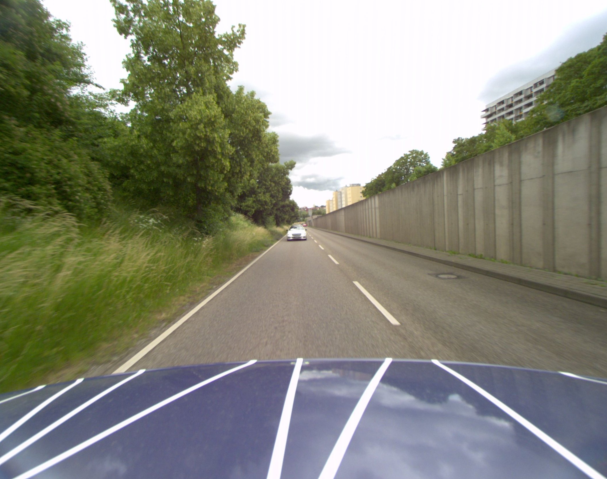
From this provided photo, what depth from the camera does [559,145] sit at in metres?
5.72

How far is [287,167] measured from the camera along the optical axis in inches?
1192

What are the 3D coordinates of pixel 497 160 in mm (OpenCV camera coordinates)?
(5562, -2287, 7501)

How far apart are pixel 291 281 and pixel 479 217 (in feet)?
20.8

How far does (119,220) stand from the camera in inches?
334

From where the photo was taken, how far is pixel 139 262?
18.8ft

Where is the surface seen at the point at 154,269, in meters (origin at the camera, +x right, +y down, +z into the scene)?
(-3.47, 0.69, 6.11)

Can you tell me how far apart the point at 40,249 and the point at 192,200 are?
9.15 m

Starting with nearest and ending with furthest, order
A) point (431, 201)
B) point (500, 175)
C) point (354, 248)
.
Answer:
1. point (500, 175)
2. point (431, 201)
3. point (354, 248)

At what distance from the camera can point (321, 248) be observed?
17012 mm

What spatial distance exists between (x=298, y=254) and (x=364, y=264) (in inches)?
185

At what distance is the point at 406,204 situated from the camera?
1418 cm

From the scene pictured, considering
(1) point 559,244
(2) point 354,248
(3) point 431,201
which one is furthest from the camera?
(2) point 354,248

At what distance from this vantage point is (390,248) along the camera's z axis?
46.4 ft

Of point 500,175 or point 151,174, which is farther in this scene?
point 151,174

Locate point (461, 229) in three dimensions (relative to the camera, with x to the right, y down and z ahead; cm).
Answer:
(569, -38, 954)

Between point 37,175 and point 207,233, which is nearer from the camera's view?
point 37,175

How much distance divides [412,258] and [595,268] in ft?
20.2

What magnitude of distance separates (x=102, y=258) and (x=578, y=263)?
32.1ft

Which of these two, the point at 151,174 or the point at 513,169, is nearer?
the point at 513,169

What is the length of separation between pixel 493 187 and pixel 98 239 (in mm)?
10679

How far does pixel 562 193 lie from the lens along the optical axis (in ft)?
19.0

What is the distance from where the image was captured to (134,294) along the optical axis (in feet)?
17.1
